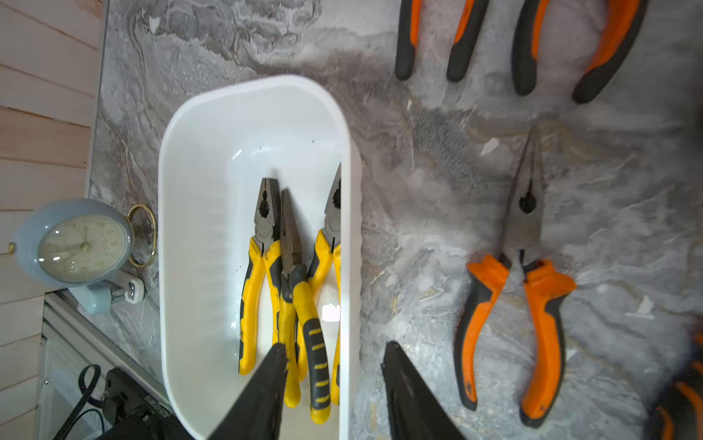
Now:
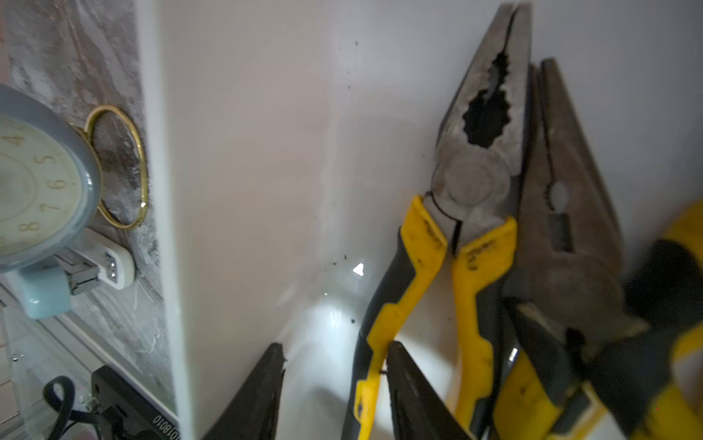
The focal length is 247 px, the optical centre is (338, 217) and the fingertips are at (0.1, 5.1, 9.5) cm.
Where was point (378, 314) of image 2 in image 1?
[244, 285]
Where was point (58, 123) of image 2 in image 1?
[117, 214]
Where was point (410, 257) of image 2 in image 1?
[253, 262]
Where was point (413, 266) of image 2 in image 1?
[254, 265]
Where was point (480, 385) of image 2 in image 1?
[276, 306]
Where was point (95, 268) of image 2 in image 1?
[123, 289]
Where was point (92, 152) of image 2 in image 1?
[131, 227]
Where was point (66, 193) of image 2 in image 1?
[117, 247]
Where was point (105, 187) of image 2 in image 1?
[133, 245]
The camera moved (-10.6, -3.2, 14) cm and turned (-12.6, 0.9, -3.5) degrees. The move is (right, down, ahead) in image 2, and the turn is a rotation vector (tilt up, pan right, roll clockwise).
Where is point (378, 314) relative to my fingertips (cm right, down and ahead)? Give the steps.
In image 1: (244, 285)
Lens distortion: small
Corrected for the turn = (244, 285) rotated by (12.6, -0.9, 3.5) degrees = (240, 224)
Disparity in x = 240 - 378 = -138 px
Pixels from centre = 240 - 338 = -98 px
Depth = (focal length · move right - pixels from centre · move ahead) / disparity = (247 · (-10.6) - (-98) · 14) / (-138) = (-2618.2 - (-1372)) / (-138) = -1246.2 / (-138) = 9.0 cm
Right of the camera ≈ 1.4 cm
Down from the camera ≈ 3.3 cm
From the fingertips = (right, down, depth) - fingertips = (1.4, 3.3, 9.0) - (0.1, 5.1, 9.5) = (1.3, -1.8, -0.5) cm
Would the fingertips close on that exact spot? maybe
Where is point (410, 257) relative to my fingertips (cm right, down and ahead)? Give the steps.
In image 1: (253, 262)
Lens distortion: small
Corrected for the turn = (253, 262) rotated by (12.6, -0.9, 3.5) degrees = (249, 202)
Disparity in x = 249 - 410 = -161 px
Pixels from centre = 249 - 338 = -89 px
Depth = (focal length · move right - pixels from centre · move ahead) / disparity = (247 · (-10.6) - (-89) · 14) / (-161) = (-2618.2 - (-1246)) / (-161) = -1372.2 / (-161) = 8.5 cm
Right of the camera = (x - centre x) · depth / focal length = (410 - 338) · 8.5 / 247 = 2.5 cm
Down from the camera = (y - centre y) · depth / focal length = (257 - 217) · 8.5 / 247 = 1.4 cm
From the fingertips = (right, down, depth) - fingertips = (2.5, 1.4, 8.5) - (0.1, 5.1, 9.5) = (2.4, -3.7, -1.0) cm
Would the fingertips close on that exact spot? no
